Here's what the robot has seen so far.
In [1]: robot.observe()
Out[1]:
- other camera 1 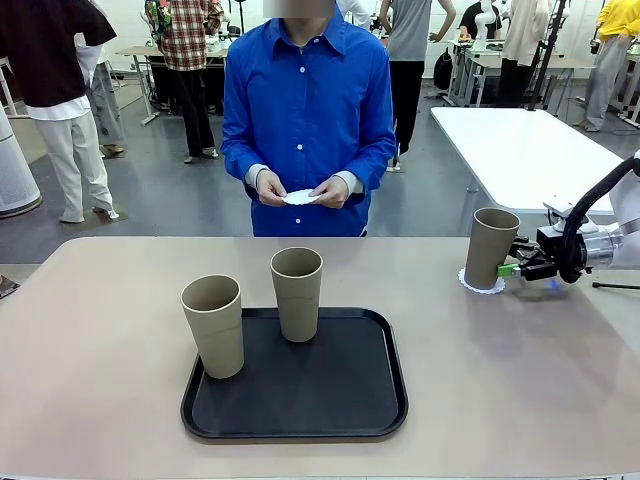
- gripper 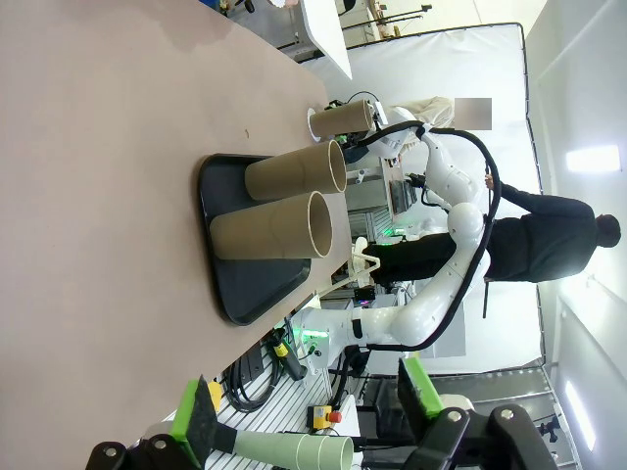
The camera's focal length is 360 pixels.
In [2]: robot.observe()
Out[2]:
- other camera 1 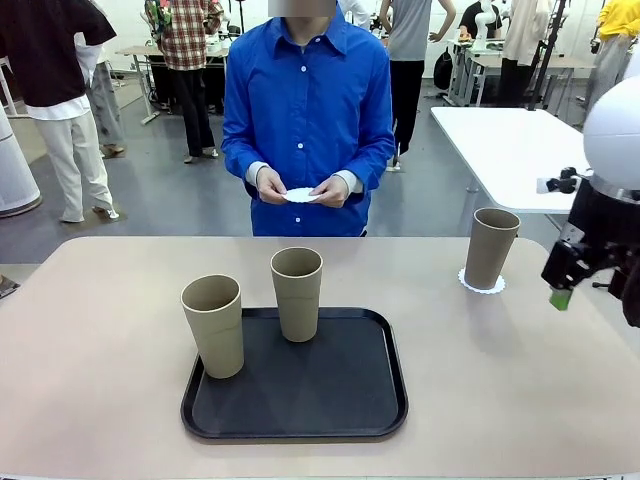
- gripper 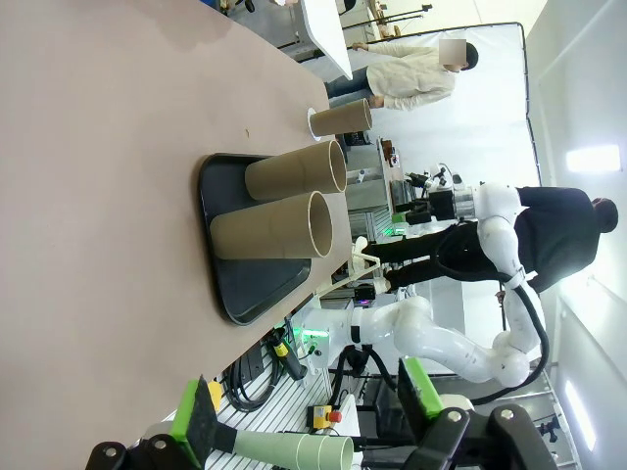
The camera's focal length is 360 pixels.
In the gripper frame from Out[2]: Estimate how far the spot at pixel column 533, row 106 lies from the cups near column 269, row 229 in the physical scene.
about 139.3 inches
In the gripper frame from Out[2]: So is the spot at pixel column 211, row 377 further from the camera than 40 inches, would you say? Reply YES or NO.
NO
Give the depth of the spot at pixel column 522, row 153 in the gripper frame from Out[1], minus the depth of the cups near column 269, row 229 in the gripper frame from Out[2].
89.7 inches
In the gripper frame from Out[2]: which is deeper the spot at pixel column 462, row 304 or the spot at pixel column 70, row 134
the spot at pixel column 462, row 304
